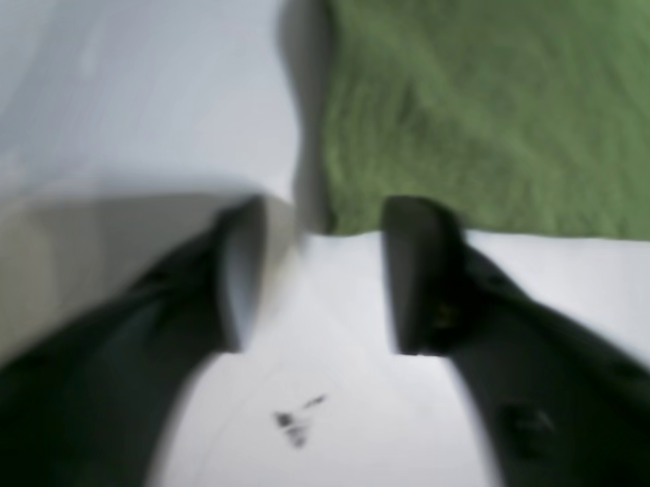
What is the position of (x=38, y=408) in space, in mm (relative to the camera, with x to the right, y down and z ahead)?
(-38, 22, 49)

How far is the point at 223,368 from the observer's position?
11.1 centimetres

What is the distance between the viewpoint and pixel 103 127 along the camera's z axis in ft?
0.346

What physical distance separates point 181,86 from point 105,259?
5.7cm

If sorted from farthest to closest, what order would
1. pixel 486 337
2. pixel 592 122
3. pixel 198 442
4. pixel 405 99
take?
pixel 592 122 > pixel 405 99 > pixel 198 442 > pixel 486 337

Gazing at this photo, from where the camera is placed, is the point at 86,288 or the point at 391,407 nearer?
the point at 86,288

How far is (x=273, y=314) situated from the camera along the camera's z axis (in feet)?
0.393

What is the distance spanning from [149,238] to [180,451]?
0.061 m

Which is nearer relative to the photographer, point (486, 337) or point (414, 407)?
point (486, 337)

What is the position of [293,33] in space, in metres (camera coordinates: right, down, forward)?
(-0.011, -0.076, 0.134)

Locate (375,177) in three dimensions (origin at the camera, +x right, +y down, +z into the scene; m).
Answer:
(0.019, -0.025, 0.140)

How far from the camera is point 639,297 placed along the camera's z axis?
217mm

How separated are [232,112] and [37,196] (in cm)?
6.0

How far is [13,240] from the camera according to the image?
94mm

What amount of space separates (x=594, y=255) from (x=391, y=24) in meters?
0.165

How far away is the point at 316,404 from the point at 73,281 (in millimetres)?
81

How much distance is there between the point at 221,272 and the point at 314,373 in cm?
5.7

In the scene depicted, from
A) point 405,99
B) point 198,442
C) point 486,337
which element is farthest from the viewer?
point 405,99

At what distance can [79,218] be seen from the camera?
0.330 feet

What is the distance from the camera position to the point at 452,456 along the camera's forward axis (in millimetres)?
143

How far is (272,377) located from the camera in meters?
0.117

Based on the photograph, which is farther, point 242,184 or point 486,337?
point 242,184

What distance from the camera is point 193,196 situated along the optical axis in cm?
11.4
